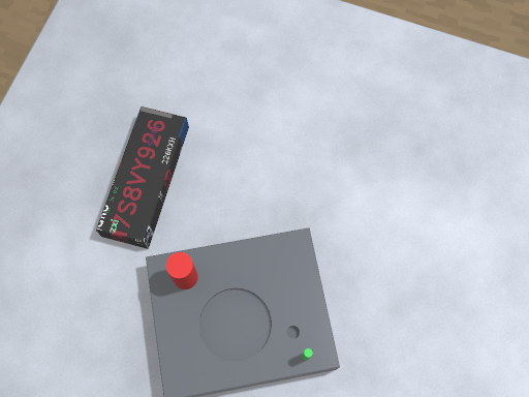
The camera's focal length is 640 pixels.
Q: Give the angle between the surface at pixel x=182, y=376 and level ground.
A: About 0°.
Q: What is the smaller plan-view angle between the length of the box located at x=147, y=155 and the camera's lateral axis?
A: About 75°.
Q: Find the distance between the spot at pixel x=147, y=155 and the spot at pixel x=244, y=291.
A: About 0.108 m.
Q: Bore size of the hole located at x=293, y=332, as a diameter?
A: About 0.008 m.
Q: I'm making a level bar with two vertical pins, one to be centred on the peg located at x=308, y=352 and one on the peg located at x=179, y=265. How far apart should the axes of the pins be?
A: About 0.084 m.
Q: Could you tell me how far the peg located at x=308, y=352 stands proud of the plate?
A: About 0.021 m.
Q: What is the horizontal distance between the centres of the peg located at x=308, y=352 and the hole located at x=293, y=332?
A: About 0.015 m.
